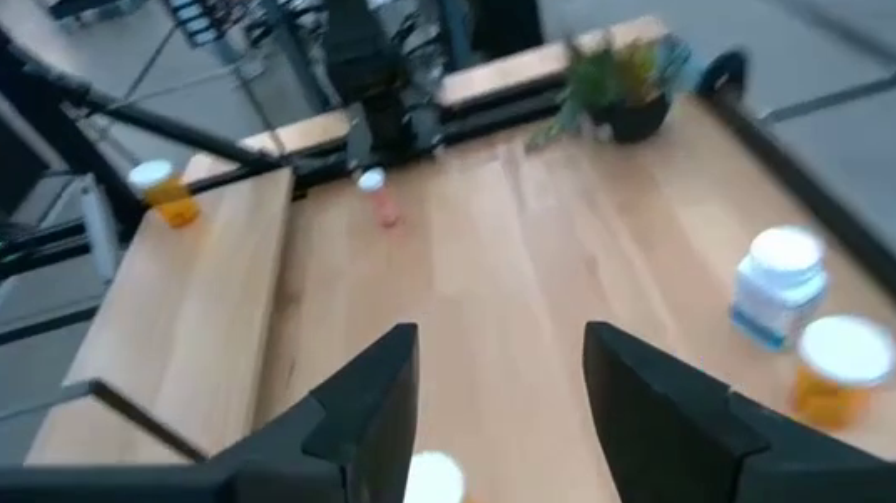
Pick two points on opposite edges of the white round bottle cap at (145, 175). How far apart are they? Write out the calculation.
Real size ≈ 4.7 cm
Edges: (129, 181), (171, 167)
Size in pixels = √((171 − 129)² + (181 − 167)²) = 44 px
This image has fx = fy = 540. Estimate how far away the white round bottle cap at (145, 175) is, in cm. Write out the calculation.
Distance from the camera = focal length × real size ÷ size in pixels = 540 × 4.7 ÷ 44 = 57.7 cm
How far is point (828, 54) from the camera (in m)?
2.127
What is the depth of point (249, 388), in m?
0.437
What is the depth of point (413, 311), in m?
0.514
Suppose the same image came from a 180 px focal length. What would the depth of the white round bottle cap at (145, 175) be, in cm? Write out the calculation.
Distance from the camera = focal length × real size ÷ size in pixels = 180 × 4.7 ÷ 44 = 19.2 cm
